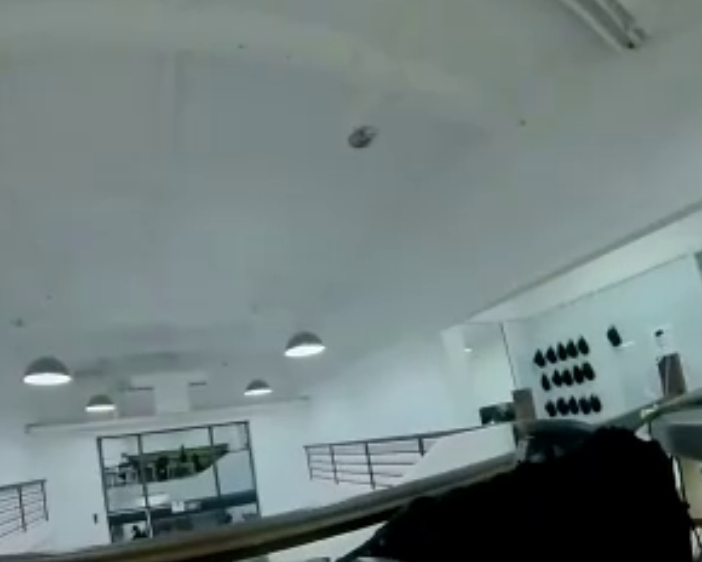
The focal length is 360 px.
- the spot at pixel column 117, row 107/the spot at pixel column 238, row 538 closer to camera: spot at pixel column 238, row 538
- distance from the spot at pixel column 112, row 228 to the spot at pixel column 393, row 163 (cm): 266
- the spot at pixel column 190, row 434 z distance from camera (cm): 620
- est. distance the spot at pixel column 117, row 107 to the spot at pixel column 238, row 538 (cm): 281
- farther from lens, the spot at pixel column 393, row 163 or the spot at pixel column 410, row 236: spot at pixel column 410, row 236
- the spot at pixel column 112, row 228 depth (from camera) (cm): 312
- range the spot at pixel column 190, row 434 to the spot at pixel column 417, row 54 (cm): 681
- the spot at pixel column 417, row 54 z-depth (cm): 256
